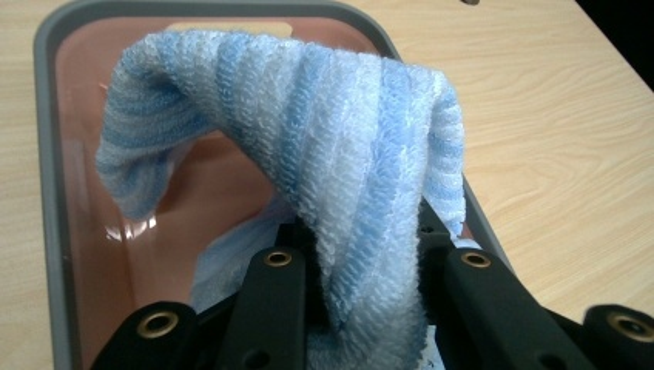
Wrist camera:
> Find which of the bin at <53, 154> and the towel at <340, 162> lies farther from the camera.
The bin
> I'd like the distance from the camera to pixel <283, 119>. No need to be exact.
Approx. 79mm
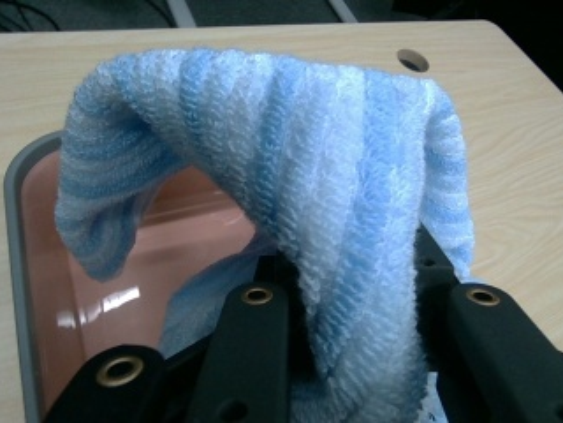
> Find which of the tray at <14, 256> and pixel <296, 126> lies farther from the camera.
The tray at <14, 256>
> I'd like the distance from the camera to the cloth at <310, 177>. No need to be exact.
Approx. 76mm
